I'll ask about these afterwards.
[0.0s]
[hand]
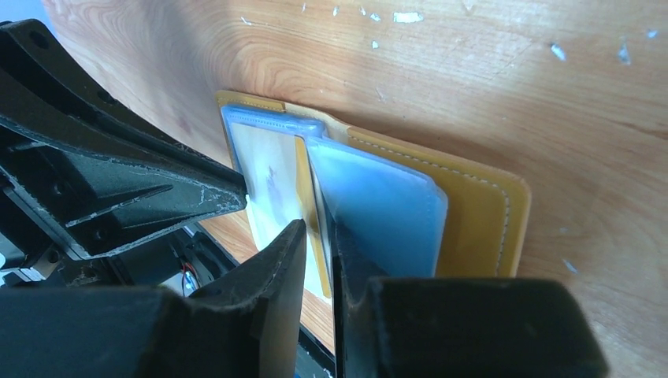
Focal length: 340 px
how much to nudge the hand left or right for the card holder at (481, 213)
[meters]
0.048 m to the right, more or less.
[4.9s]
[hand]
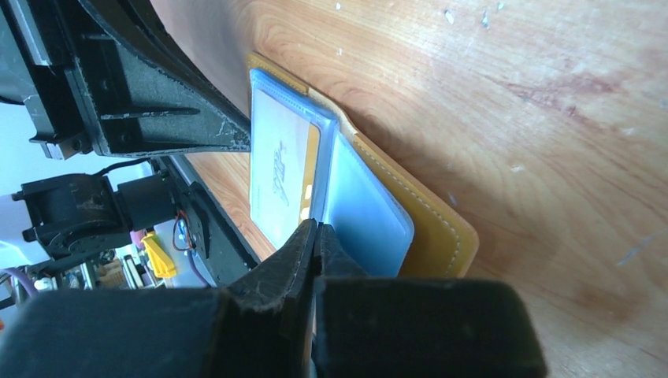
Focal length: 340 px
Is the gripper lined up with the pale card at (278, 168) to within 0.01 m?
nope
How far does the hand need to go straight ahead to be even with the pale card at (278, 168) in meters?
0.036 m from the fingertips.
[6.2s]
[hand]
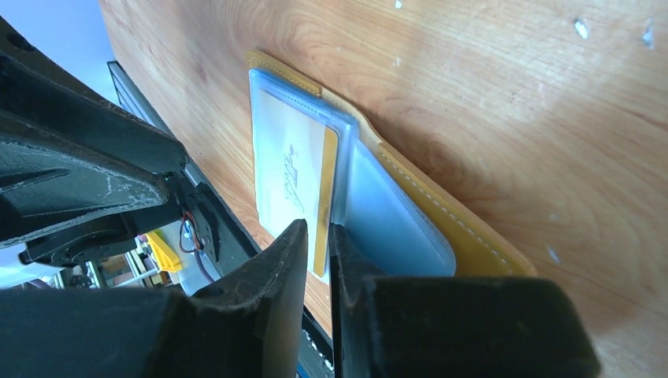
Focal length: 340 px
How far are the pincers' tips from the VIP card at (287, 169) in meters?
That's about 0.036 m.
